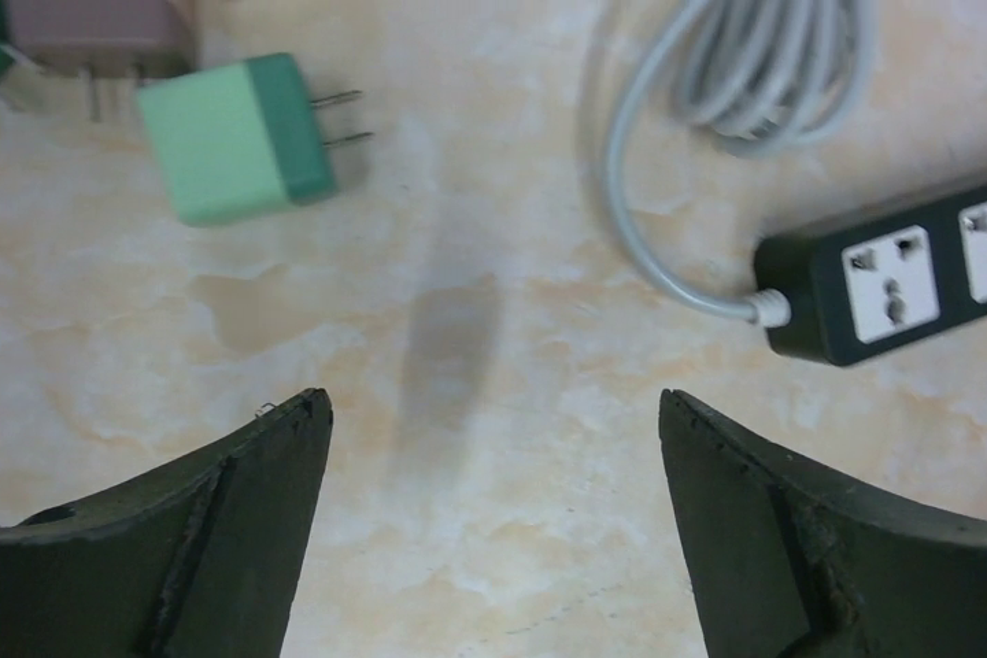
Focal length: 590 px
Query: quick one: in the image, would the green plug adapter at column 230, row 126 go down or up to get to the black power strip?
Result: down
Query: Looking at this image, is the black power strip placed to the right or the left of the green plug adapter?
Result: right
